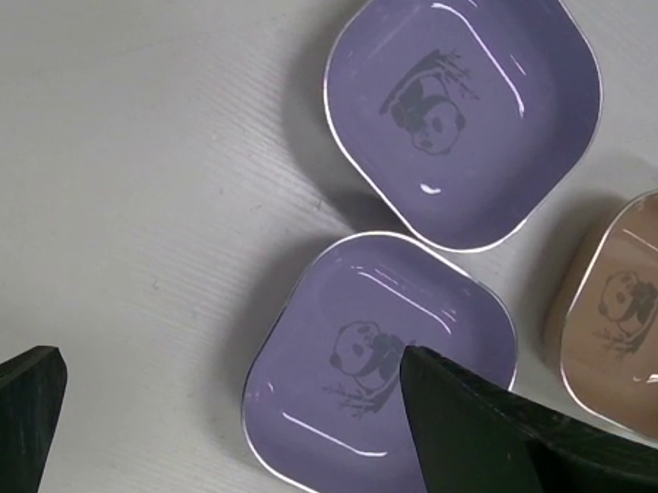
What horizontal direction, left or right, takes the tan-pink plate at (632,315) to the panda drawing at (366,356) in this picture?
Left.
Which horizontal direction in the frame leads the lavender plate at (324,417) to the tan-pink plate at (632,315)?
Right.
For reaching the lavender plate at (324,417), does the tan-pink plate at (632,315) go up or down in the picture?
Down.
